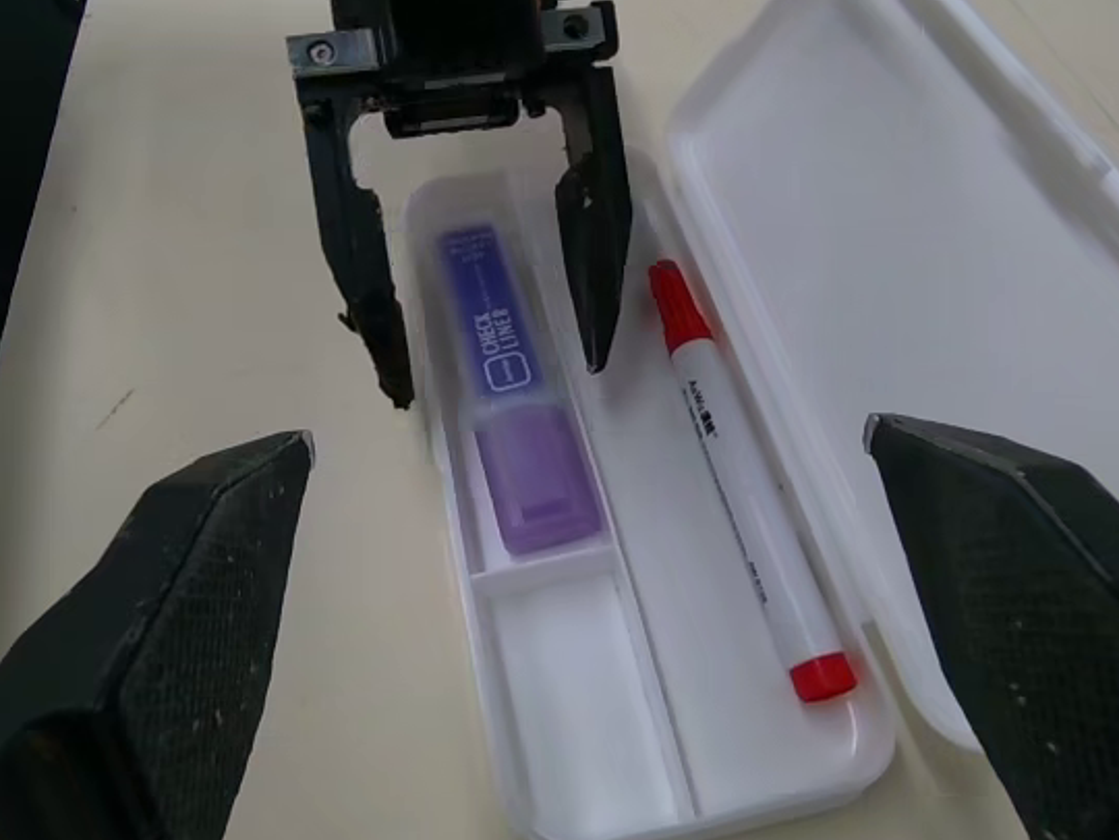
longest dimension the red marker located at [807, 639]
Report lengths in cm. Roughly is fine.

Looks like 13 cm.

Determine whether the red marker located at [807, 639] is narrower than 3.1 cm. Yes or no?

yes

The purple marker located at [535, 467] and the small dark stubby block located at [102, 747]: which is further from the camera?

I think the purple marker.

